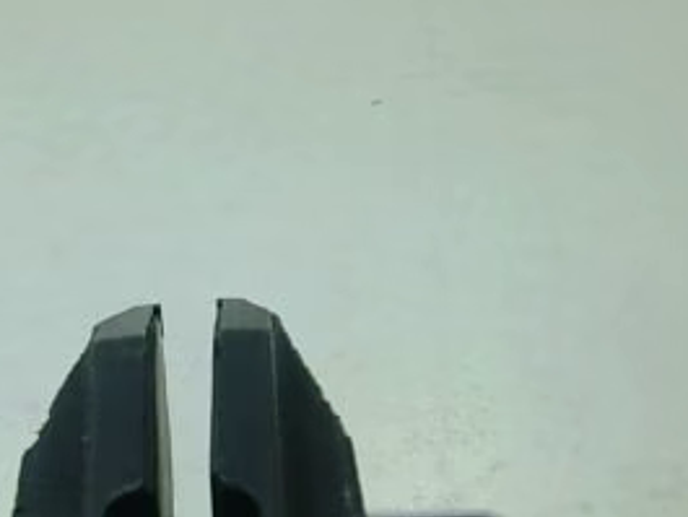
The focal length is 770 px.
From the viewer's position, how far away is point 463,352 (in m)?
0.180

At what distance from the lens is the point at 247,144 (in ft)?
0.845

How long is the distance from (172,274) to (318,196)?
5.1 cm

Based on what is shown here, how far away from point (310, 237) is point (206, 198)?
3.8cm

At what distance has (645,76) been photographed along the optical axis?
0.277 meters

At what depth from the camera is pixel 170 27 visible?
33.6cm

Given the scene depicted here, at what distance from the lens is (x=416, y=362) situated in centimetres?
17.8

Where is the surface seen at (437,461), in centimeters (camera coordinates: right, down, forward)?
(1.9, 4.0, 15.6)

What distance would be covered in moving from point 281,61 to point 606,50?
0.111 metres

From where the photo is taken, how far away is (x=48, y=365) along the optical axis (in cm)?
17.8

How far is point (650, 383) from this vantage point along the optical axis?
0.566 feet

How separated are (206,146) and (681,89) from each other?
148 mm

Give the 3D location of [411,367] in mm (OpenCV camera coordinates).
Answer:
(15, 24, 176)

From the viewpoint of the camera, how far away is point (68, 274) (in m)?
0.206

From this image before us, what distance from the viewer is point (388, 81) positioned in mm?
285

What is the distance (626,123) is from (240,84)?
127 millimetres

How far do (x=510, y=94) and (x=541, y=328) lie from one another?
11.0cm

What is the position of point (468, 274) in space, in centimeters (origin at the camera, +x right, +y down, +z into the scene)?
(3.0, 0.4, 20.2)
